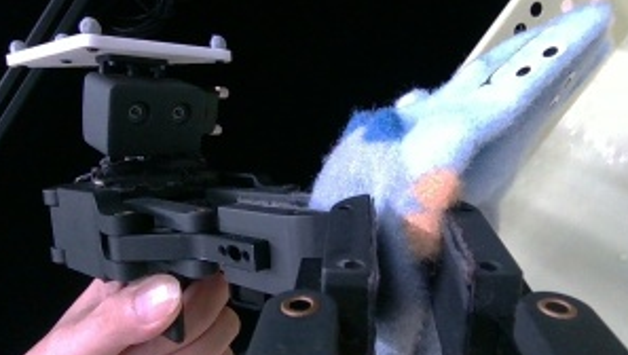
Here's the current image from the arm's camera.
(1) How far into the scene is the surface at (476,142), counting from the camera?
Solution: 89 mm.
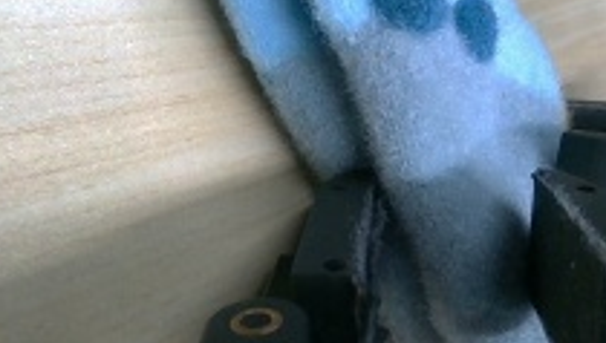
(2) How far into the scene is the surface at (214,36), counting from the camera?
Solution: 100 mm.
